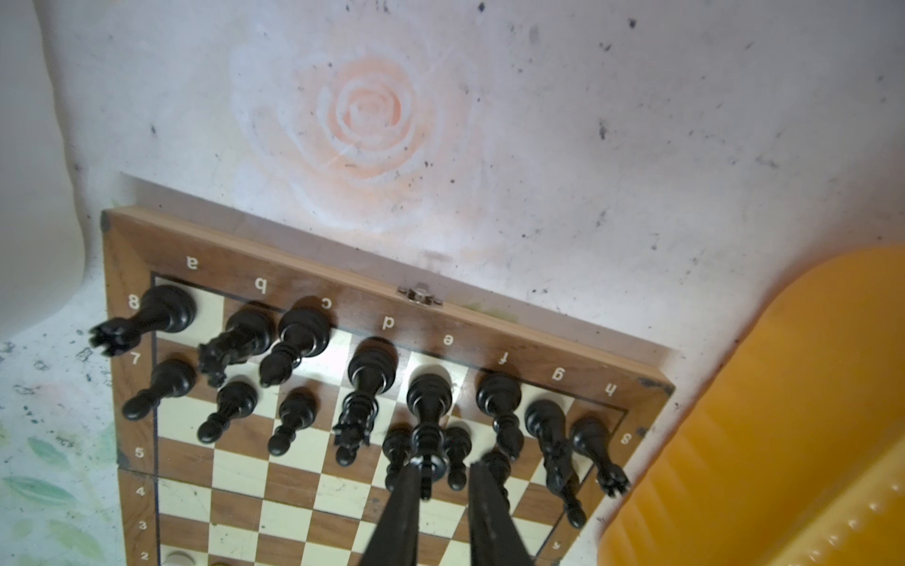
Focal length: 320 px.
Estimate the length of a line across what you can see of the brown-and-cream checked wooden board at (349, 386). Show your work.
Physical span ≈ 24.8 cm
Endpoints: (113, 386), (672, 386)
Span in the image = 672 − 113 = 559 px
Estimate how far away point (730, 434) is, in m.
0.14
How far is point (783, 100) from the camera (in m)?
0.12
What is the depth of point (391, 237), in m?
0.13
